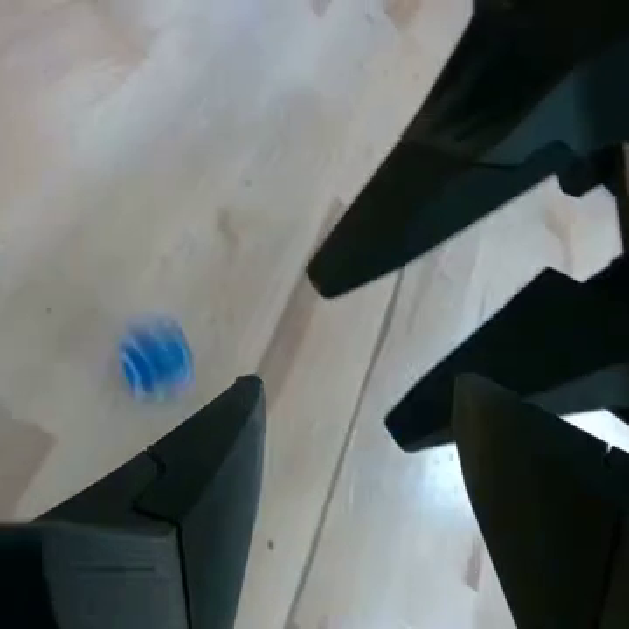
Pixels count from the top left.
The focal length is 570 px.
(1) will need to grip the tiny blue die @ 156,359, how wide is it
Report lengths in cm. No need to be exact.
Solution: The tiny blue die @ 156,359: about 2 centimetres.
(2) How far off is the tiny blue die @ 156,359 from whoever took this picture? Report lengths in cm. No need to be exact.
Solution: 17 centimetres, roughly.
